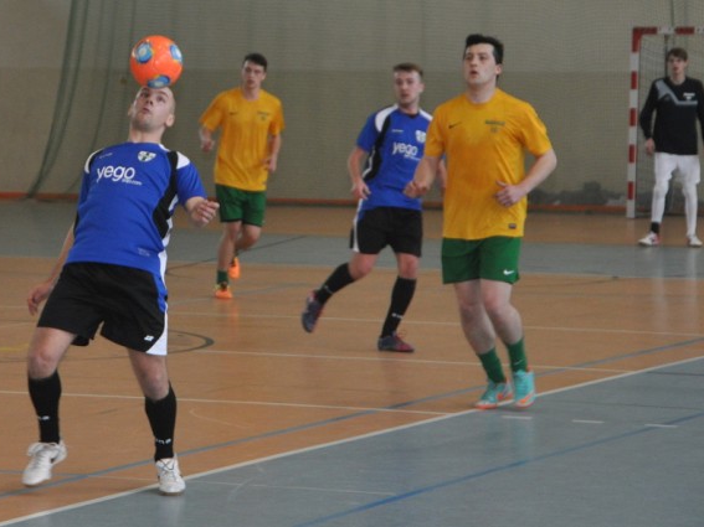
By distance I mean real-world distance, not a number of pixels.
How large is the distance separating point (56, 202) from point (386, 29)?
6165 mm

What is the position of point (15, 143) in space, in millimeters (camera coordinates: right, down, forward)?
(-5765, -2063, 48505)

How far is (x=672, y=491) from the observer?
37.6ft

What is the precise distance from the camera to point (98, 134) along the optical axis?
47.1 metres

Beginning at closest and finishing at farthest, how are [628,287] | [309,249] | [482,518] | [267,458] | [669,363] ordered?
[482,518] < [267,458] < [669,363] < [628,287] < [309,249]

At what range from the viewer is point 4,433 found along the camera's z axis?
539 inches

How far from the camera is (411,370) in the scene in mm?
17585

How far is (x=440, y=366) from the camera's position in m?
17.9

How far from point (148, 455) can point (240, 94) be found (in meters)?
13.7

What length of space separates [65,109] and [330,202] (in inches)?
188

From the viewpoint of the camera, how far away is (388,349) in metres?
19.1

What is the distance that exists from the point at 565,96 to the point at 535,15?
134cm

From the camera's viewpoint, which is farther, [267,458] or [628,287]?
[628,287]

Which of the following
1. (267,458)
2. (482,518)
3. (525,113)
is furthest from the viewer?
(525,113)

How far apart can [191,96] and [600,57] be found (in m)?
7.29

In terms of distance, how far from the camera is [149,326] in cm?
1132

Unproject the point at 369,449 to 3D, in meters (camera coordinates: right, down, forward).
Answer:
(0.08, 0.85, 12.99)

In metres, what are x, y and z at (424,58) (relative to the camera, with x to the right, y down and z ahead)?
(1.16, -3.29, 45.51)

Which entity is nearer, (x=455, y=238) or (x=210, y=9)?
(x=455, y=238)

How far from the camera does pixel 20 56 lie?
4821cm

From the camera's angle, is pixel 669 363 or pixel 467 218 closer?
pixel 467 218

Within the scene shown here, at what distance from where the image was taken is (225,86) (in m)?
46.9

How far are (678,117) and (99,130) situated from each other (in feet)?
52.4
